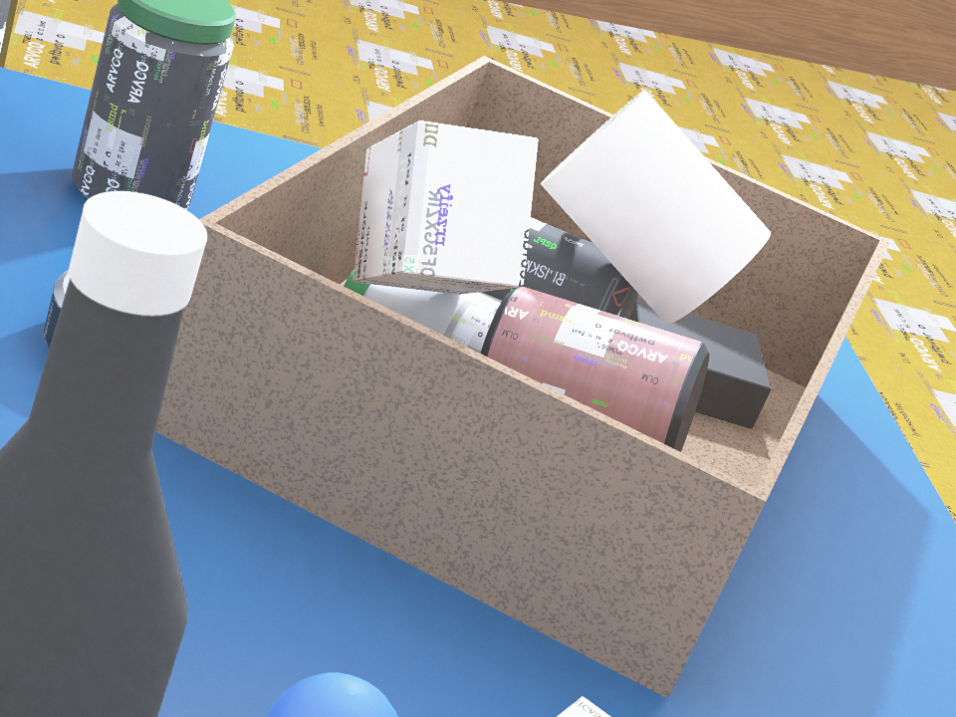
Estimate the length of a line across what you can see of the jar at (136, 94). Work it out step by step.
Actual size: about 7.4 cm
Opposite edges: (93, 84), (214, 113)
Size in pixels = sqrt((214 - 93)^2 + (113 - 84)^2) = 124 px
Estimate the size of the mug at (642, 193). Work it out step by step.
Actual size: about 11.1 cm
Opposite edges: (591, 136), (723, 284)
Size in pixels = sqrt((723 - 591)^2 + (284 - 136)^2) = 198 px
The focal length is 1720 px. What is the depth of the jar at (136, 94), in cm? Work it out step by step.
Distance = focal length * actual size / size in pixels = 1720 * 7.4 / 124 = 102.6 cm
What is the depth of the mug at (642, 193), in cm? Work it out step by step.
Distance = focal length * actual size / size in pixels = 1720 * 11.1 / 198 = 96.4 cm
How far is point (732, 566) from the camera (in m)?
0.792
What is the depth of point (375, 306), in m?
0.813
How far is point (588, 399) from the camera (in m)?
0.880
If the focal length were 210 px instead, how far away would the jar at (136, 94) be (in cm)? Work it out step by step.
Distance = focal length * actual size / size in pixels = 210 * 7.4 / 124 = 12.5 cm
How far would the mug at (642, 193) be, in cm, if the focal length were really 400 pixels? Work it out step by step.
Distance = focal length * actual size / size in pixels = 400 * 11.1 / 198 = 22.4 cm
